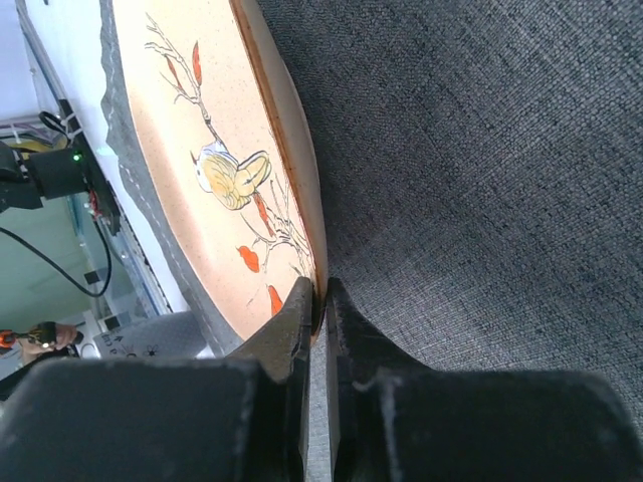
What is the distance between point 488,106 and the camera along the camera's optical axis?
106 mm

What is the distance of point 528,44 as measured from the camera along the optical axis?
0.308ft

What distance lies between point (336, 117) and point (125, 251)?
487 mm

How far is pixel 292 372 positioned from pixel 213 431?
0.036 meters

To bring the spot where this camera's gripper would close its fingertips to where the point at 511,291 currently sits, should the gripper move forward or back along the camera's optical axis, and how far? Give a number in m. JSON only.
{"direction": "back", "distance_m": 0.031}

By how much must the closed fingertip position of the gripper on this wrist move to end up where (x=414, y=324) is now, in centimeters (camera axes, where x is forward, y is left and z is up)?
(0.6, -3.7, -1.6)

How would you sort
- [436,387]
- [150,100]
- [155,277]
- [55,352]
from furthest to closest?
[55,352], [155,277], [150,100], [436,387]

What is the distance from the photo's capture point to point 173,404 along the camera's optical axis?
0.032m

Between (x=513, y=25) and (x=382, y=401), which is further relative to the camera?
(x=513, y=25)

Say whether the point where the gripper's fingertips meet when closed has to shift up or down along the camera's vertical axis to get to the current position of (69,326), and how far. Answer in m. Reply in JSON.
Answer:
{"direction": "down", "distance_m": 0.201}

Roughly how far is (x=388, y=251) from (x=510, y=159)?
6.0cm

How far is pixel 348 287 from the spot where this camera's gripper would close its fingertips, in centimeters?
3.5

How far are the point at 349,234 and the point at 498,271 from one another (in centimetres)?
6.6

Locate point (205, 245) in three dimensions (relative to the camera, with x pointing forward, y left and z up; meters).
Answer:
(0.255, 0.078, -0.003)

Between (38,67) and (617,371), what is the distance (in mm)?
814

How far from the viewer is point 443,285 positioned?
0.138m

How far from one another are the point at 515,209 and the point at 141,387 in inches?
4.13

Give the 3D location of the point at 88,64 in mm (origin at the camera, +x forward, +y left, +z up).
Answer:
(393, 239, 179)

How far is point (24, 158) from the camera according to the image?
496 mm

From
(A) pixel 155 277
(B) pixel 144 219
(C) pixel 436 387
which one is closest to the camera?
(C) pixel 436 387

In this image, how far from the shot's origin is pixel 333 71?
0.475 ft

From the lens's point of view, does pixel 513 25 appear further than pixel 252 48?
No

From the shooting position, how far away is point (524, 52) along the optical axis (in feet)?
0.312

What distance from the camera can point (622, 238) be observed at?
3.61 inches

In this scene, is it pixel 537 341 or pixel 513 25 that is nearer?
pixel 513 25

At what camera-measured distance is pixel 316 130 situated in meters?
0.162

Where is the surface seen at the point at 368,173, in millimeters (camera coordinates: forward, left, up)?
(148, -16, 26)
